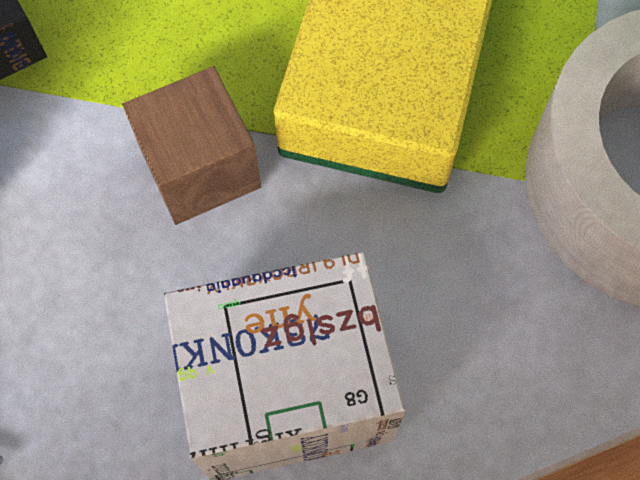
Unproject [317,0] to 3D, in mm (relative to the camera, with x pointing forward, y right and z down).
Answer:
(375, -1, -98)

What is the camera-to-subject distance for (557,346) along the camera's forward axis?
0.359 metres

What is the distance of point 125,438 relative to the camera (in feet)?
1.137

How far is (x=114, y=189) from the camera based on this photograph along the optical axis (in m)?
0.385

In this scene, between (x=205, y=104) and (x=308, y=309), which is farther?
(x=205, y=104)

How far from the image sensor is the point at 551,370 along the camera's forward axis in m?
0.355

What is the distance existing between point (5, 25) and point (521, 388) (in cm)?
25.5

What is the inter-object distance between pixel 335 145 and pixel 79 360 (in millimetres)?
132

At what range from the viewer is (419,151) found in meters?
0.352

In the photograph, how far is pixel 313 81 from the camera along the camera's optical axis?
361 mm

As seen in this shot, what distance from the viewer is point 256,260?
1.224 feet

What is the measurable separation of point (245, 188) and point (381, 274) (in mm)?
66

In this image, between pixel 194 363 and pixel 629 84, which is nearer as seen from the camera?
pixel 194 363

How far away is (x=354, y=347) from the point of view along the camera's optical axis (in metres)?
0.297

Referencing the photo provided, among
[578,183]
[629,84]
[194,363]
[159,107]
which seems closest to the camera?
[194,363]

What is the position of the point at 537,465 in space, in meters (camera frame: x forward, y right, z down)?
(0.342, 0.081, 0.084)

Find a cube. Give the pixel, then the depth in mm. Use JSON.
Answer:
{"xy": [194, 144], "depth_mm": 348}

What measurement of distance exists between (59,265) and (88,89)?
82 millimetres
